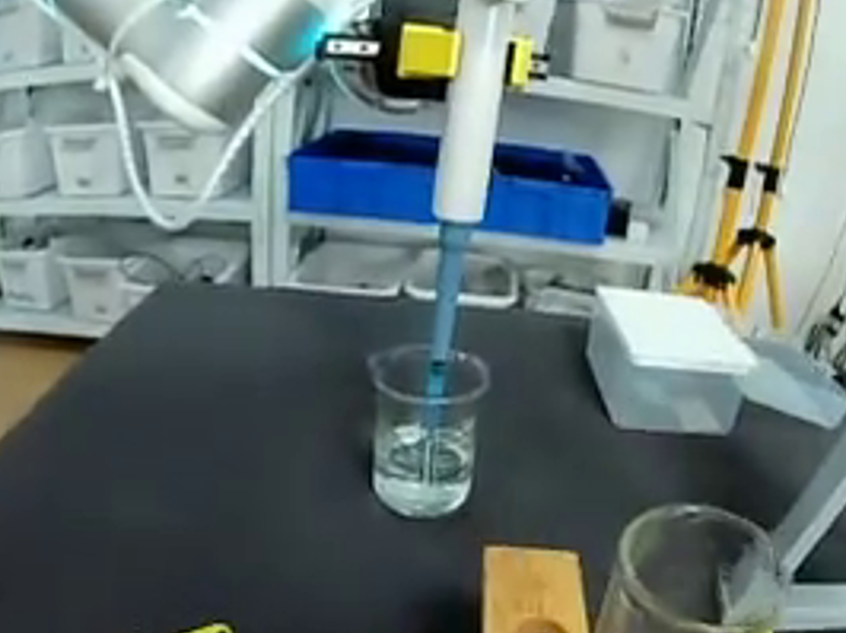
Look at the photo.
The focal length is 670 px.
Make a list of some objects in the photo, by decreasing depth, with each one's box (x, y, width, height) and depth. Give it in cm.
- white storage bin: [404, 248, 114, 61], 210.2 cm
- white storage bin: [293, 242, 124, 57], 208.2 cm
- white storage bin: [140, 124, 108, 73], 168.7 cm
- white storage bin: [45, 124, 82, 73], 166.3 cm
- blue plastic bin: [289, 130, 325, 115], 163.3 cm
- white plastic container: [585, 289, 172, 147], 46.7 cm
- glass beaker: [369, 344, 121, 174], 35.7 cm

